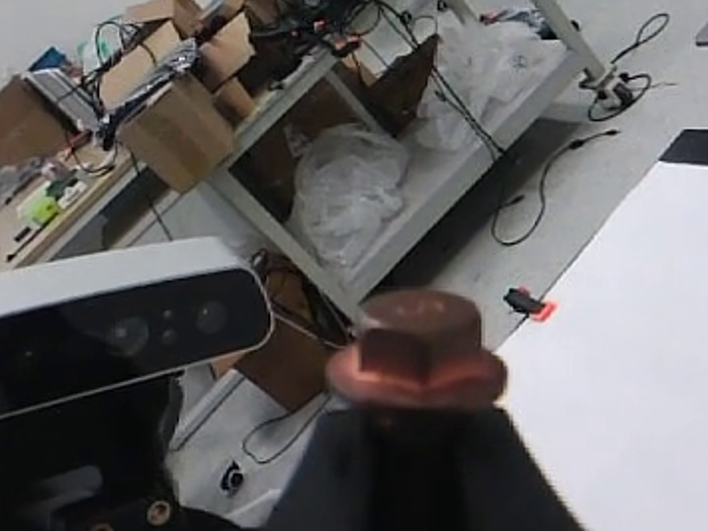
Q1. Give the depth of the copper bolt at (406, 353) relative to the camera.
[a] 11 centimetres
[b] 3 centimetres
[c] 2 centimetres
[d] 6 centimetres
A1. a

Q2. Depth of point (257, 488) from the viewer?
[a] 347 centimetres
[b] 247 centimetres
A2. b

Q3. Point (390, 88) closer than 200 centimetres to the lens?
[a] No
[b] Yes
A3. a

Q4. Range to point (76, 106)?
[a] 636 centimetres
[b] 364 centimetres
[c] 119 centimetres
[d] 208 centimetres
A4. b

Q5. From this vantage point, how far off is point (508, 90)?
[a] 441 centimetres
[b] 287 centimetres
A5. b

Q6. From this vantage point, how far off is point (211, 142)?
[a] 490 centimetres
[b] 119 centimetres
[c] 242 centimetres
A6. c

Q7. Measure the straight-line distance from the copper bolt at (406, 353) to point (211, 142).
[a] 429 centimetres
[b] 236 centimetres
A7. b

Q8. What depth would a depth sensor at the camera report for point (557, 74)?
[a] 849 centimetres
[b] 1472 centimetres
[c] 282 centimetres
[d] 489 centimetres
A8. c

